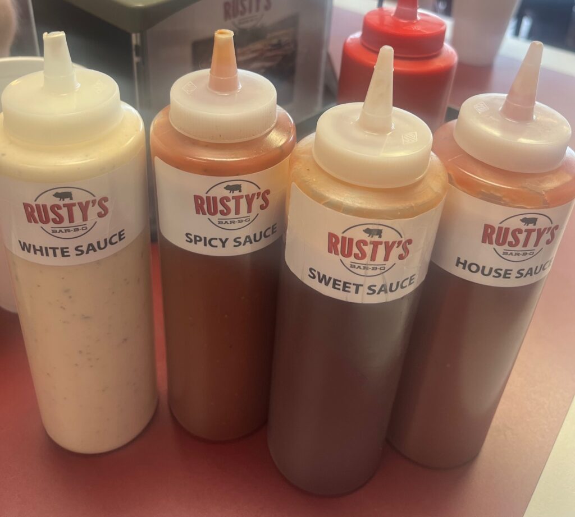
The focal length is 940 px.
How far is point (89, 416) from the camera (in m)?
0.54
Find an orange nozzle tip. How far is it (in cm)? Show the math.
Pixel: (524, 86)
Edges: (514, 120), (538, 41)
Size in pixels = √((538 − 514)² + (120 − 41)²) = 83 px
True size ≈ 4.0 cm
Depth = focal length × true size / size in pixels = 940 × 4.0 / 83 = 45.3 cm
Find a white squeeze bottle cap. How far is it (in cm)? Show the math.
Pixel: (373, 137)
Edges: (366, 186), (387, 46)
Size in pixels = √((387 − 366)² + (186 − 46)²) = 142 px
True size ≈ 6.6 cm
Depth = focal length × true size / size in pixels = 940 × 6.6 / 142 = 43.7 cm
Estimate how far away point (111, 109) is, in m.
0.46
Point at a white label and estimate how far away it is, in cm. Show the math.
Pixel: (357, 252)
Edges: (286, 240), (428, 262)
Size in pixels = √((428 − 286)² + (262 − 240)²) = 144 px
True size ≈ 6.8 cm
Depth = focal length × true size / size in pixels = 940 × 6.8 / 144 = 44.4 cm
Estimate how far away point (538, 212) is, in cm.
45.1
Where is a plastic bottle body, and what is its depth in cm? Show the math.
Pixel: (340, 347)
Edges: (316, 491), (363, 189)
Size in pixels = √((363 − 316)² + (491 − 189)²) = 306 px
True size ≈ 16.0 cm
Depth = focal length × true size / size in pixels = 940 × 16.0 / 306 = 49.2 cm
